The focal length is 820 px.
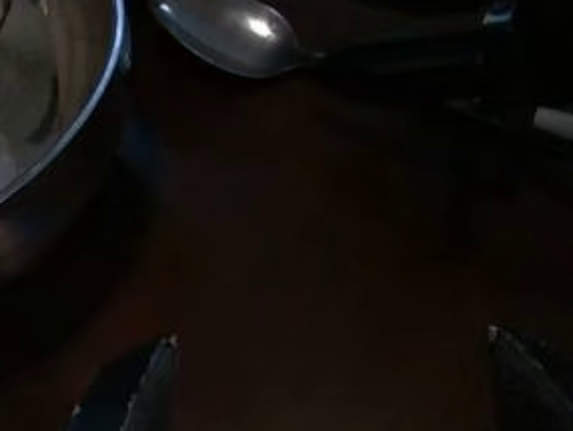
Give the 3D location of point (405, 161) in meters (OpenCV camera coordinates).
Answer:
(0.047, -0.021, 0.328)

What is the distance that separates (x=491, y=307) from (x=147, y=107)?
0.535ft

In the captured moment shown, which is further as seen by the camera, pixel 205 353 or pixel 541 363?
pixel 205 353

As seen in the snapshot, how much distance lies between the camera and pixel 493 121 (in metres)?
0.33

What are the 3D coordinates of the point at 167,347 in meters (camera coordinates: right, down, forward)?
(-0.015, 0.017, 0.103)

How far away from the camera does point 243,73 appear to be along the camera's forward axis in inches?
13.96

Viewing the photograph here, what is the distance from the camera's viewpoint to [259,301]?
0.945ft

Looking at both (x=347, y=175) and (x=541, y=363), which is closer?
(x=541, y=363)

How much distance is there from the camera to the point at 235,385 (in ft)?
0.88

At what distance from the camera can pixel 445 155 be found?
1.081ft

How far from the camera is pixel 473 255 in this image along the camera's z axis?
0.989 feet

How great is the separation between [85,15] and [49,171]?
8.6 centimetres

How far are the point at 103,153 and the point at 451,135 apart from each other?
14.2 centimetres

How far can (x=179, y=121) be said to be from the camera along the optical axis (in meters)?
0.34

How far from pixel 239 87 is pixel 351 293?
11.3 centimetres

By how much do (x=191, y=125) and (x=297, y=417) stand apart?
0.14 meters

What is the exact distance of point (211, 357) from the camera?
10.78 inches

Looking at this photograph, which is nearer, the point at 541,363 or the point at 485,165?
the point at 541,363

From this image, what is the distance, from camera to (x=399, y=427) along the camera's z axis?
0.26m

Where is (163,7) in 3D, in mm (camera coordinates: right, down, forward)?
(-54, -91, 362)

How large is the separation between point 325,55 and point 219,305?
0.13m
